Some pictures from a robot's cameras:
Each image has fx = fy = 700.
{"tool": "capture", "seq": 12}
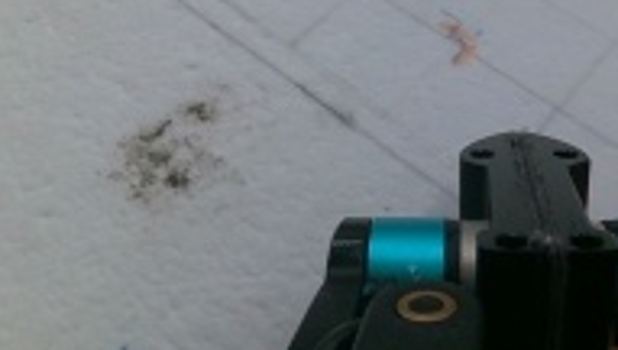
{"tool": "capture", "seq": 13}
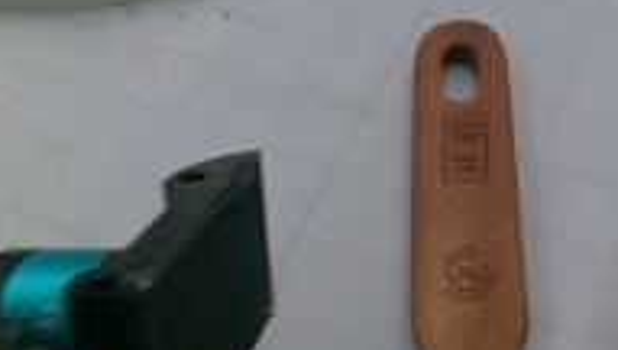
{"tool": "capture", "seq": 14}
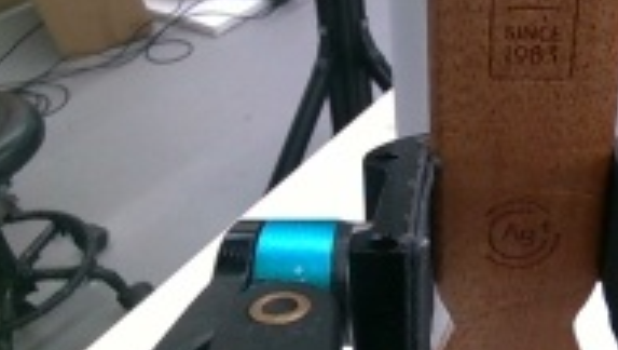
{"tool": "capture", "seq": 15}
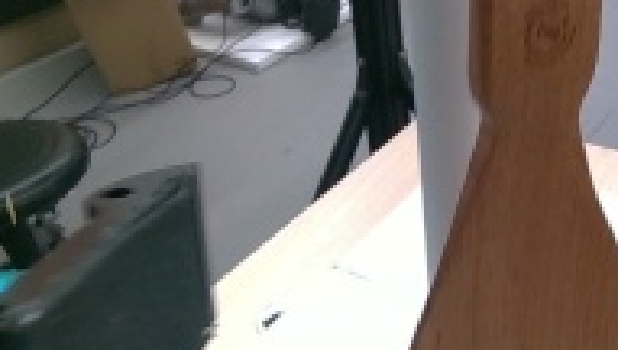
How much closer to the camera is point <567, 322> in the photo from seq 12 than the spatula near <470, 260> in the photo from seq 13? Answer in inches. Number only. 3.3
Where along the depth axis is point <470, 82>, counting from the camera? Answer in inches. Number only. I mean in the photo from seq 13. 7.3
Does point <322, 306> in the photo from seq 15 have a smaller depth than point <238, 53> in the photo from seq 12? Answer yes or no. no
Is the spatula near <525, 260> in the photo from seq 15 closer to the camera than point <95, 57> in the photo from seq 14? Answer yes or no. yes
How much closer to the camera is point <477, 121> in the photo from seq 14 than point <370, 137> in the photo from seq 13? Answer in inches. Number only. 3.8
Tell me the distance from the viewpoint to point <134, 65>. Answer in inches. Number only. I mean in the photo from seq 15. 93.6
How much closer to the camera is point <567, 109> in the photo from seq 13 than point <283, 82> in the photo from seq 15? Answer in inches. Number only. 85.2
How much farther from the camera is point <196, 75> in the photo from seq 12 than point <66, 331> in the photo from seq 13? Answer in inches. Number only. 2.1
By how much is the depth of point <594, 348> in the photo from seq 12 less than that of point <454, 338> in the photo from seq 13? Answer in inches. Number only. 3.0
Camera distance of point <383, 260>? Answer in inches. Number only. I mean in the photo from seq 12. 2.9
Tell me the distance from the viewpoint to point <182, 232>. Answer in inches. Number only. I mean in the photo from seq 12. 4.6
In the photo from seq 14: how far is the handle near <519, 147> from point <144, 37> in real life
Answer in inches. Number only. 96.5
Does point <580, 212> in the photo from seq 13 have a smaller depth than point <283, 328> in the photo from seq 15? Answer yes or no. yes
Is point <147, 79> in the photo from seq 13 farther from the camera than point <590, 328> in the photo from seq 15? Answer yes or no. yes
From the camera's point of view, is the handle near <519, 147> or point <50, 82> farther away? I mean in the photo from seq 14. point <50, 82>
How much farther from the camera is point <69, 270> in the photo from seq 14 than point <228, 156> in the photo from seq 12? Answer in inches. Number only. 51.0
